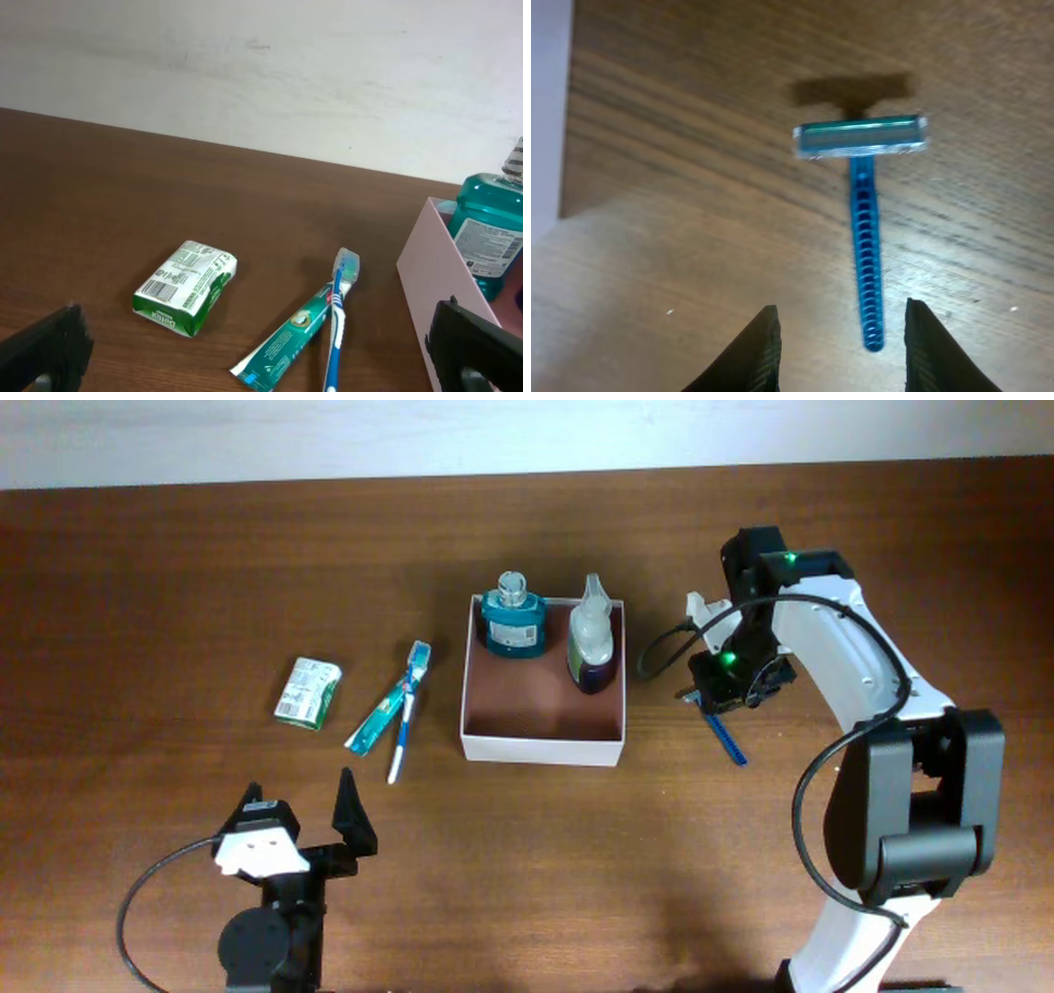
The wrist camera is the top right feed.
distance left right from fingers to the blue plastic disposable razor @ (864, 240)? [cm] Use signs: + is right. +1.4
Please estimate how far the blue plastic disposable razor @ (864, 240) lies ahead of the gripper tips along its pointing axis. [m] 0.051
